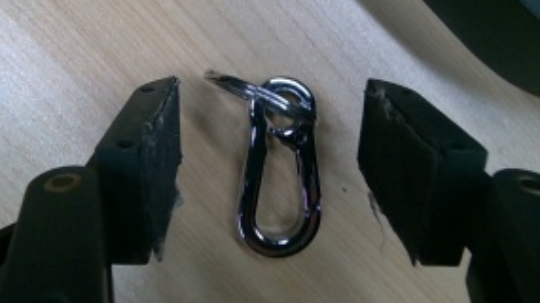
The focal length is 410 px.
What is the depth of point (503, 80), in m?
0.12
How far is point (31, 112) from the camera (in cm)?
11.1
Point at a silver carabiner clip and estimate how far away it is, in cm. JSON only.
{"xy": [279, 245], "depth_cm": 11.3}
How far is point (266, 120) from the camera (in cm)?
11.4
